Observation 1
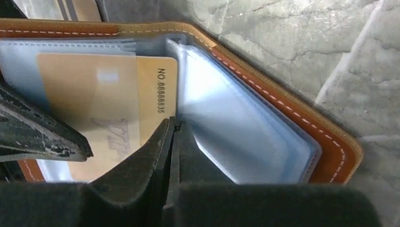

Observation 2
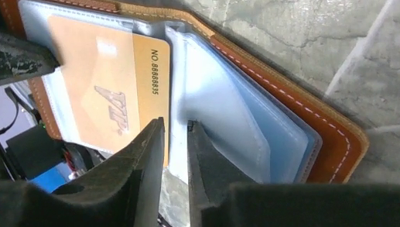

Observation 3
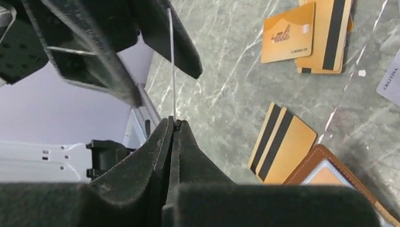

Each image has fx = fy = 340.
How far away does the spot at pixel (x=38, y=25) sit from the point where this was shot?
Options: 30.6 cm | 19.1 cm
19.1 cm
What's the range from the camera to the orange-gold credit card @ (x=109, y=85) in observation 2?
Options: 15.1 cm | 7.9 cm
15.1 cm
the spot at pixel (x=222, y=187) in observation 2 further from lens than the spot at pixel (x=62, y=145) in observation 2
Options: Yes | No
No
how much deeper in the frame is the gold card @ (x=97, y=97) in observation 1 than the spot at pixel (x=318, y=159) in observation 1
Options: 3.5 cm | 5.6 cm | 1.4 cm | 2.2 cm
3.5 cm
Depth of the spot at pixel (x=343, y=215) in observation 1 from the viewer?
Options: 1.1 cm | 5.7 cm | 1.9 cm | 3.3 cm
3.3 cm
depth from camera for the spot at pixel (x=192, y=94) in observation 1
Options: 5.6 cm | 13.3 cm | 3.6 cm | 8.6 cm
13.3 cm
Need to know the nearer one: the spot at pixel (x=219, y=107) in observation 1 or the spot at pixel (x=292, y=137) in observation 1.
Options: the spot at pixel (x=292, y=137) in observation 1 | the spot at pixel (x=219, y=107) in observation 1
the spot at pixel (x=292, y=137) in observation 1
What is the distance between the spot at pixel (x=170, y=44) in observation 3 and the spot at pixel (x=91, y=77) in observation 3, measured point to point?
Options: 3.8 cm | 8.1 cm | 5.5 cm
5.5 cm
